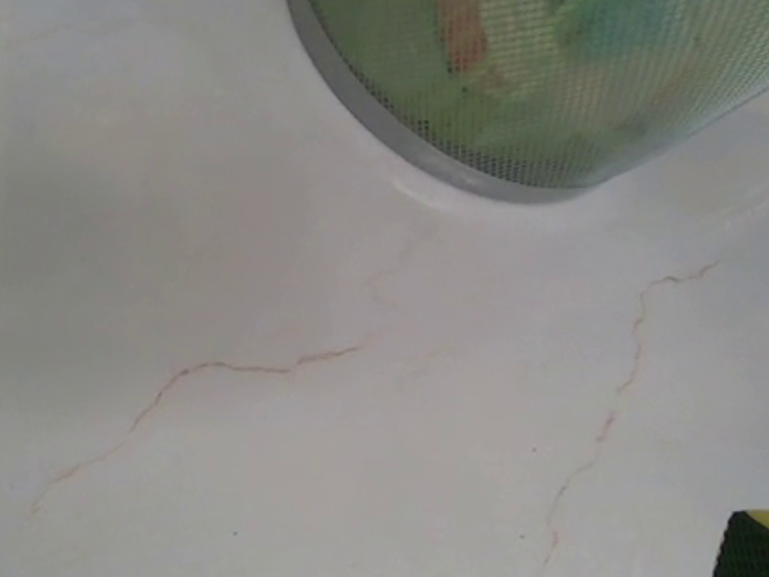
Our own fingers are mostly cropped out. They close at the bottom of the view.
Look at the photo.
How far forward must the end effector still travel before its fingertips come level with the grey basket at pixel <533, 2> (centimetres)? Roughly 19.3 cm ahead of the tips.
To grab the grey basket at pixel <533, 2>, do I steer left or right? Going by the photo, right.
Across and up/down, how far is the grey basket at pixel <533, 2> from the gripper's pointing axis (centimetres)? It's 6.3 cm to the right and 4.7 cm up in the gripper's frame.
